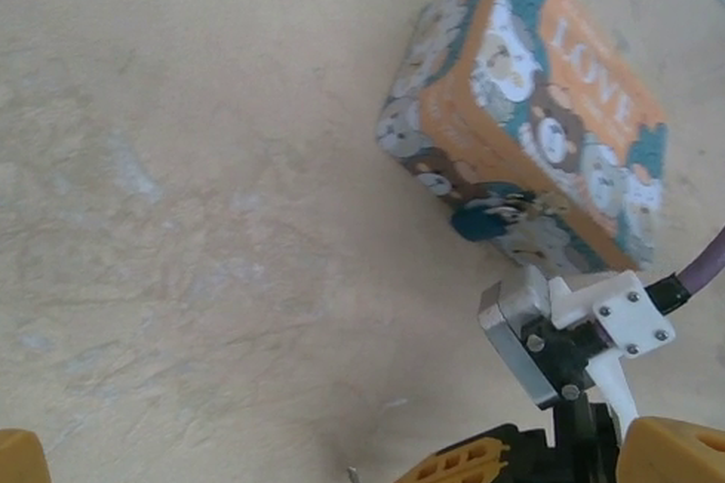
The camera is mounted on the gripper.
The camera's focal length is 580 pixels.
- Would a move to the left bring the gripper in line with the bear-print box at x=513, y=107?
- no
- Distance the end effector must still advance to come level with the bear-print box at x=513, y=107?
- approx. 22.3 cm
